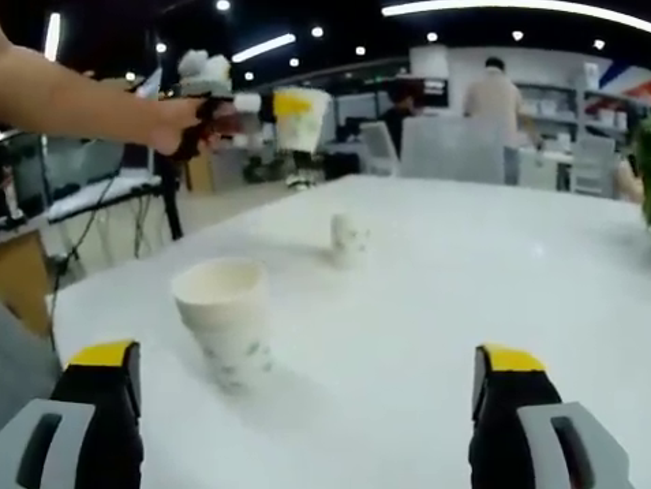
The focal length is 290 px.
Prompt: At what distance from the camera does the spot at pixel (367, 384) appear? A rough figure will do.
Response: 24 centimeters

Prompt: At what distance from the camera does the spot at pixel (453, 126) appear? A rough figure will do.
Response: 102 centimeters

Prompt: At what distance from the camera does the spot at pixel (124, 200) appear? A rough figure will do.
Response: 48 centimeters

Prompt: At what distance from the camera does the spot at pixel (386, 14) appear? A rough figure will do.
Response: 274 centimeters

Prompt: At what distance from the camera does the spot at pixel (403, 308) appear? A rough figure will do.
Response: 34 centimeters

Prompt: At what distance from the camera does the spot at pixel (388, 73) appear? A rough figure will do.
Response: 473 centimeters

